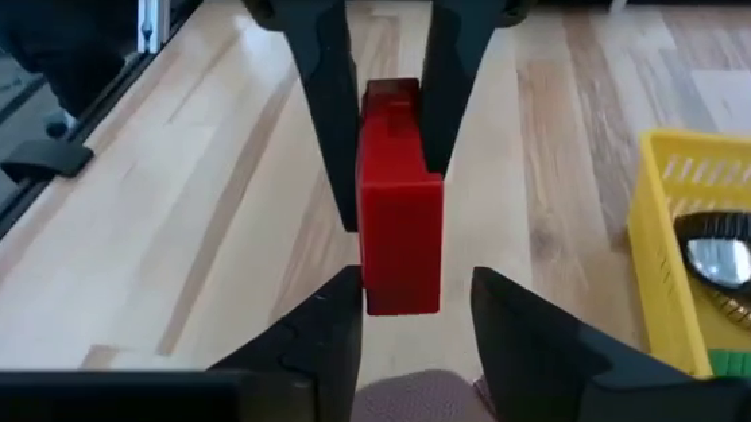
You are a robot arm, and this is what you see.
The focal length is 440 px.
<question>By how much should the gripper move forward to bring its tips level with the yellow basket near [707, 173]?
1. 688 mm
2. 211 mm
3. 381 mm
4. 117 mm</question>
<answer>4. 117 mm</answer>
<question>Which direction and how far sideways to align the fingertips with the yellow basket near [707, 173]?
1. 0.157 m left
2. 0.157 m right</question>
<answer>2. 0.157 m right</answer>
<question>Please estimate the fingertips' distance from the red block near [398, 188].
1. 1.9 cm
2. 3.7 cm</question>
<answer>2. 3.7 cm</answer>
